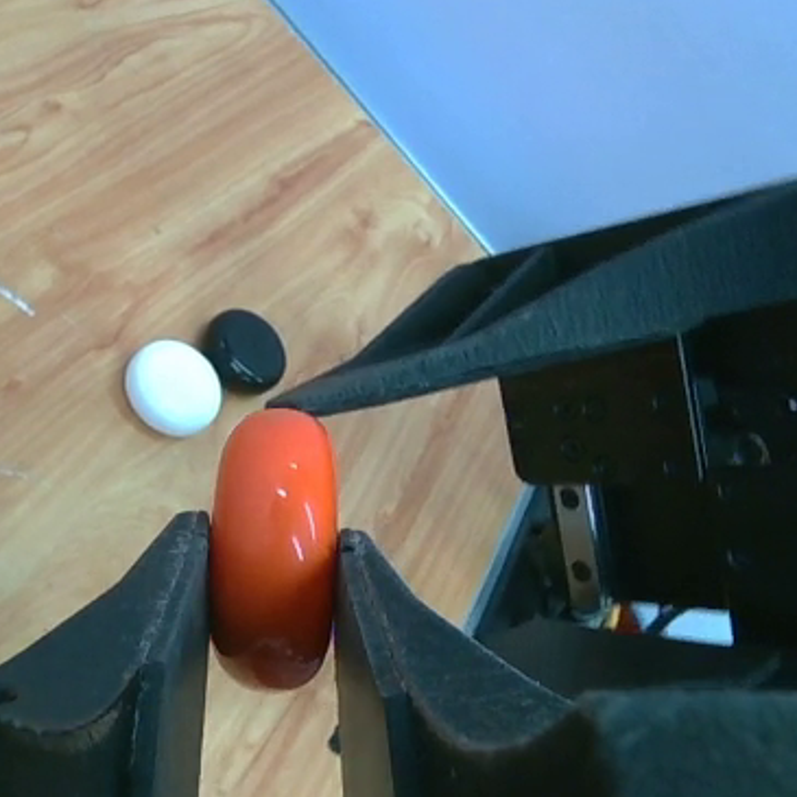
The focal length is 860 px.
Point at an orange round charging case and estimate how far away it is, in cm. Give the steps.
Location: (278, 514)
Edge pixels: (275, 409), (275, 688)
Span in the image = 688 - 409 = 279 px
Real span ≈ 4.6 cm
Depth = focal length * real span / span in the image = 860 * 4.6 / 279 = 14.2 cm
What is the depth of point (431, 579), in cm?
49.1
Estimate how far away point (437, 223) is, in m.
0.669
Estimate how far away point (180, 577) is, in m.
0.113
